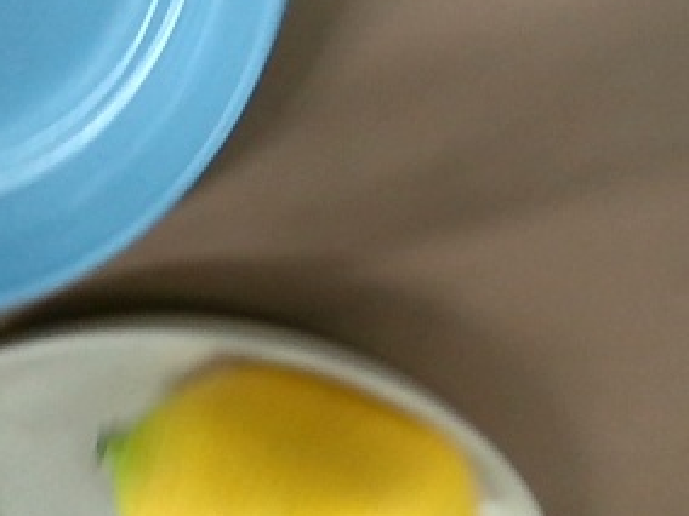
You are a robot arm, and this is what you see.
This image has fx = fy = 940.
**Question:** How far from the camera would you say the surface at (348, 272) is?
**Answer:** Estimated at 22.2cm.

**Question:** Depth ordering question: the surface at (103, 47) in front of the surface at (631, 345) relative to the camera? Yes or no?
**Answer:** yes

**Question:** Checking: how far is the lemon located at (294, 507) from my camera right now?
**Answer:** Roughly 21.5cm from the viewpoint.

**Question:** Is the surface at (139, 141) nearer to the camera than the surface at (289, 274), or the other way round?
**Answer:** Looks like the surface at (139, 141).

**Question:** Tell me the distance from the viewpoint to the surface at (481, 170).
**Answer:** Approximately 20.8cm.

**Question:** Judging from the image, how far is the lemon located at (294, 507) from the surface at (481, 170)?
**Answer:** 8.6cm

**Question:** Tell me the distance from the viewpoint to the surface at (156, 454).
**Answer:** Looks like 22.2cm.

